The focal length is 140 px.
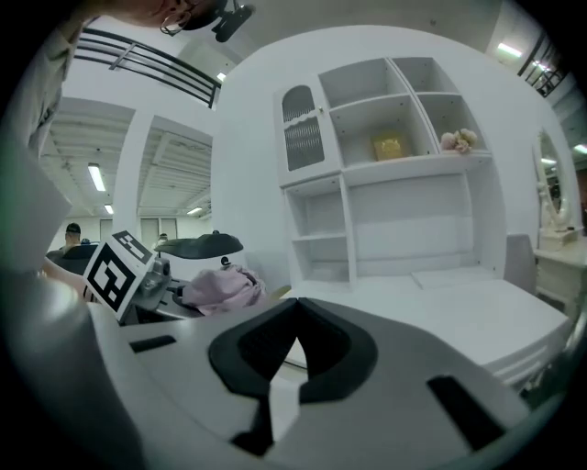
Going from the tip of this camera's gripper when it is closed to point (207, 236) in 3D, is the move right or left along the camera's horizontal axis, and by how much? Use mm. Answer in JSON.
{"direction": "left", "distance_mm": 503}

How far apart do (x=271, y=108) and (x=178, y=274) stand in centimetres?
139.4

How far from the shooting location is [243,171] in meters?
1.137

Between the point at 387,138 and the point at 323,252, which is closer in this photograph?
the point at 387,138

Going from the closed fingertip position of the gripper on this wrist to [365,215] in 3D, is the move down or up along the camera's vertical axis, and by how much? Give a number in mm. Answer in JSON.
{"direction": "up", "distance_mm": 144}

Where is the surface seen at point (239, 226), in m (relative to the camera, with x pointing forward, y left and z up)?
(1.190, 0.513, 0.050)

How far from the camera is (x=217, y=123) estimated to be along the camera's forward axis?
4.551ft

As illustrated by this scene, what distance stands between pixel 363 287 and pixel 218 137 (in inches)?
80.34

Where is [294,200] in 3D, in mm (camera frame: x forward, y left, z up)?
(716, 11, 164)

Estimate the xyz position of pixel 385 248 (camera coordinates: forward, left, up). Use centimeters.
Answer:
(66.6, -47.3, -8.8)

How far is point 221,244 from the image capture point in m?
0.757

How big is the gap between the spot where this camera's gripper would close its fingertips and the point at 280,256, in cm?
90.1

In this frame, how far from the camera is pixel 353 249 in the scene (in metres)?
0.561

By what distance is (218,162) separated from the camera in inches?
52.91

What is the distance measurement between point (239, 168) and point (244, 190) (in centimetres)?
23.5

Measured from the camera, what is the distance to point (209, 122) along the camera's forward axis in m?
1.330

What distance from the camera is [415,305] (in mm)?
347

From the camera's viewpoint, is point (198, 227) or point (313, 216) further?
point (198, 227)

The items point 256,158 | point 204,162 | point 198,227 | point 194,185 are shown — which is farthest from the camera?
point 198,227

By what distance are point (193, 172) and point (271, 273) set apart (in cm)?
296.8

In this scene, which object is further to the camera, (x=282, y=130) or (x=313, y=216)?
(x=313, y=216)

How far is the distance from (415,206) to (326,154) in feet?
1.728

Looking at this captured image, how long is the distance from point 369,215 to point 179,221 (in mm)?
6139

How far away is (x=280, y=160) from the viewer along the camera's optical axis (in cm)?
63.6

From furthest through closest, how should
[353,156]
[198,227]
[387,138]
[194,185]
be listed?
[198,227] → [194,185] → [353,156] → [387,138]

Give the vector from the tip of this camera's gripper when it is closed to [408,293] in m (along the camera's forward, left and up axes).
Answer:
(0.322, -0.442, -0.187)

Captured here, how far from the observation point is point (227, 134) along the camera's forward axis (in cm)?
125.9
